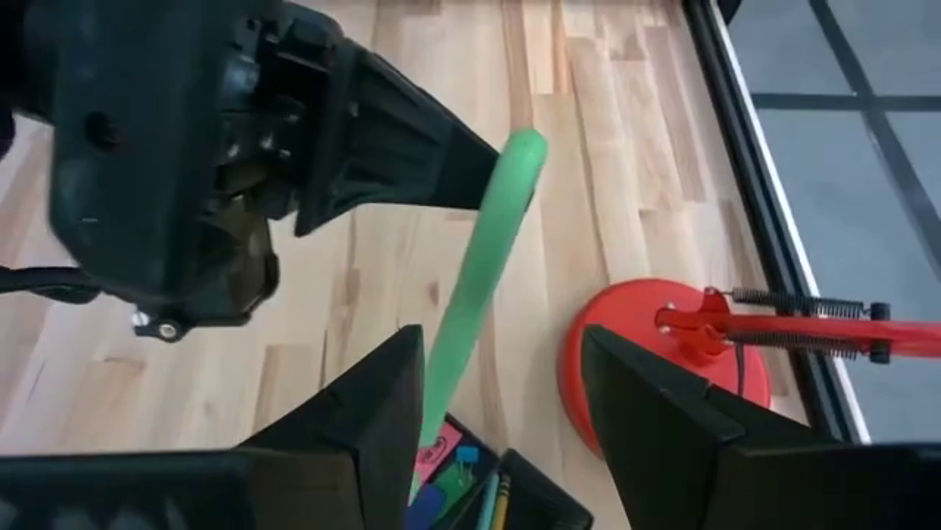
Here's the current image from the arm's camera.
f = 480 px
**Question:** How far forward along the tool axis does the pencil at pixel (502, 507) sit relative to the gripper's fingertips? Reply in plain English.
**Answer:** That'd be 13.6 cm.

**Question:** State the up/down offset of the pencil at pixel (502, 507) from the gripper's pointing line in the gripper frame. Reply in plain English.
**Answer:** Moving 19.9 cm down aligns it.

